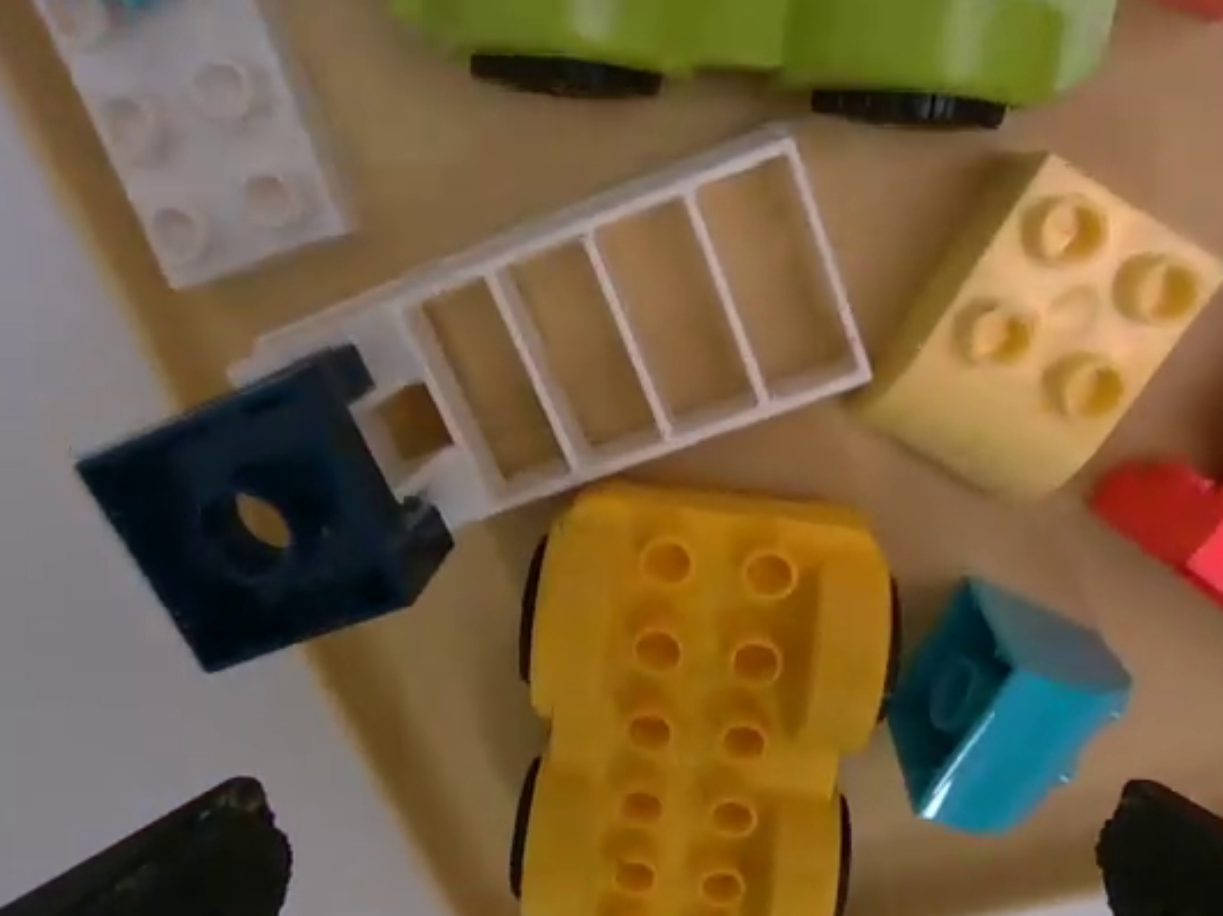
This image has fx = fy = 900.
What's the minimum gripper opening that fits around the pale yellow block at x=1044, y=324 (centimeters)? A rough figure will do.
around 4 centimeters
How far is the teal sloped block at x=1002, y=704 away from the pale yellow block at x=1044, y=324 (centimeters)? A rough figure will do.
around 6 centimeters
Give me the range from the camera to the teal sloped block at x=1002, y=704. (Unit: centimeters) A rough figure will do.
around 15 centimeters
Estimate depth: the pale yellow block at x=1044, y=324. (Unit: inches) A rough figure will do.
around 5 inches
